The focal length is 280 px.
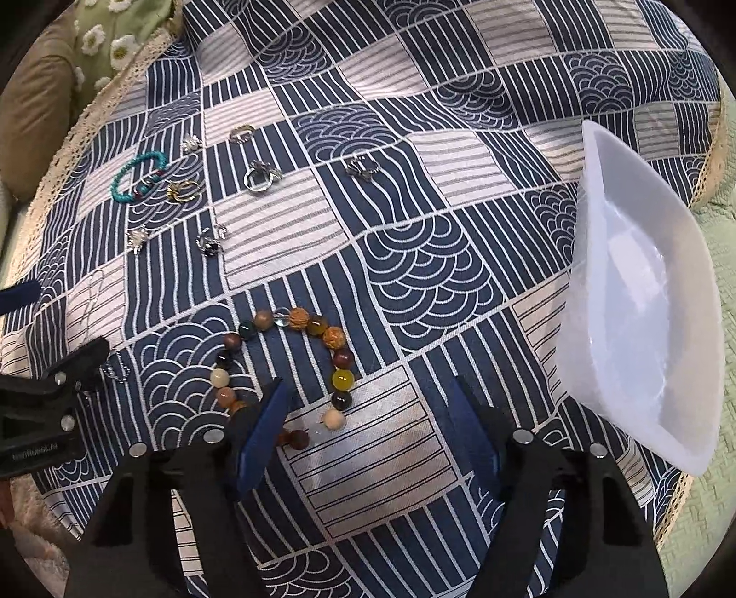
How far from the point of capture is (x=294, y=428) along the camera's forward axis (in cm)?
12.4

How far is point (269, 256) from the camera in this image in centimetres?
15.2

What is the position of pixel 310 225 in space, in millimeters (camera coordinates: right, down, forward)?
(-33, -48, 162)

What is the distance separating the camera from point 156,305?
0.137 m

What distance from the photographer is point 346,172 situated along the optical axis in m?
0.178

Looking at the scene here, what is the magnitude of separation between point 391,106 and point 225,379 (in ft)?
0.830

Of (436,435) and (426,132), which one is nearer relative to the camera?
(436,435)

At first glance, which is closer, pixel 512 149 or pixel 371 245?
pixel 371 245

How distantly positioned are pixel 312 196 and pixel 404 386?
0.126m

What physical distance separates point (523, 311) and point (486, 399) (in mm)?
61

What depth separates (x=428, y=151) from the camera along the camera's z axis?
19.2 centimetres

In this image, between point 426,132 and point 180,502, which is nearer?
point 180,502

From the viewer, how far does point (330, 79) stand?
224mm

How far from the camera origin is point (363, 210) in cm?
16.8

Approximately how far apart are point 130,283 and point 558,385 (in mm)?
283

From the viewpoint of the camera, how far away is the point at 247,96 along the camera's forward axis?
0.683 ft

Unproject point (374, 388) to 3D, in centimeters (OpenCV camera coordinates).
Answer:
(0.5, 4.1, 13.6)
